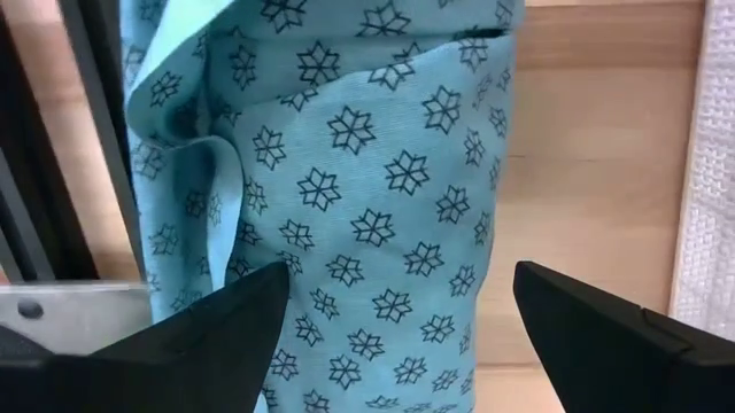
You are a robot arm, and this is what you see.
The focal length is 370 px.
Estimate depth: the surface at (618, 172). Use a full sentence.
=> From the viewpoint of this photo, the surface at (618, 172) is 0.145 meters away.
How far away from the viewer does the surface at (678, 178) sit? Use a full sentence.
=> The surface at (678, 178) has a depth from the camera of 0.145 meters.
Which one is more in the foreground, the surface at (708, 114) or the surface at (302, 31)? Use a full sentence.
=> Measured from the camera, the closer of the surface at (708, 114) and the surface at (302, 31) is the surface at (302, 31).
I'm checking: the surface at (146, 320) further than 0.07 meters from the camera? Write 1 for yes and 0 for no.
=> 1
